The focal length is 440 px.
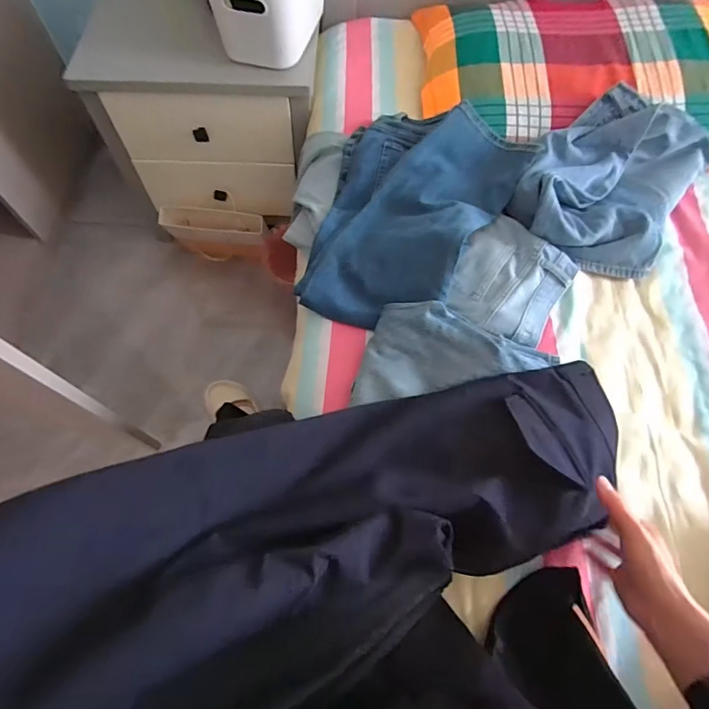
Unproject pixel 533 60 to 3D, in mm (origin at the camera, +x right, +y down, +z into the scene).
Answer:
(320, -534, 805)

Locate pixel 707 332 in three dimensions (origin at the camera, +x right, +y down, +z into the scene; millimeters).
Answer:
(529, -35, 694)

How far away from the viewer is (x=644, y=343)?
0.690 meters

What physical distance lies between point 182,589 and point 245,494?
11.6 cm

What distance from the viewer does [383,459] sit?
1.654 feet

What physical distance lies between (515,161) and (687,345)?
39.3 cm

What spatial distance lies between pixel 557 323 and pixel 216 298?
80.3cm

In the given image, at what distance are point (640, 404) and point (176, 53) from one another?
0.982 m

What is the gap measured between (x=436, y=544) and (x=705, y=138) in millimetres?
811

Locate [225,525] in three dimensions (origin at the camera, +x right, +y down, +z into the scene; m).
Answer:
(-0.126, 0.165, 0.427)

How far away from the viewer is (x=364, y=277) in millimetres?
646

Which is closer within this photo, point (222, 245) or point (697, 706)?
point (697, 706)

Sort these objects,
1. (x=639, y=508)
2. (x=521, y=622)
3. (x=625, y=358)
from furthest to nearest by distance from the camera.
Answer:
(x=625, y=358) → (x=639, y=508) → (x=521, y=622)

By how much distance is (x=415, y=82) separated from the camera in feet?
2.831

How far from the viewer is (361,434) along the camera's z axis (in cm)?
51.8

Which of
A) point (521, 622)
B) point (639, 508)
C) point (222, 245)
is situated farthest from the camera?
point (222, 245)

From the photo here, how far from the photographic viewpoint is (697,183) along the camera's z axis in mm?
804

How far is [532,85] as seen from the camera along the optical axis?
0.794 metres

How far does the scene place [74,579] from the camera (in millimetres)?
314

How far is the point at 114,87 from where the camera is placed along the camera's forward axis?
2.654 ft

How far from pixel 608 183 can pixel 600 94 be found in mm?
167

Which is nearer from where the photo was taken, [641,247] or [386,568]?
[386,568]

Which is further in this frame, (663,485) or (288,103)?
(288,103)
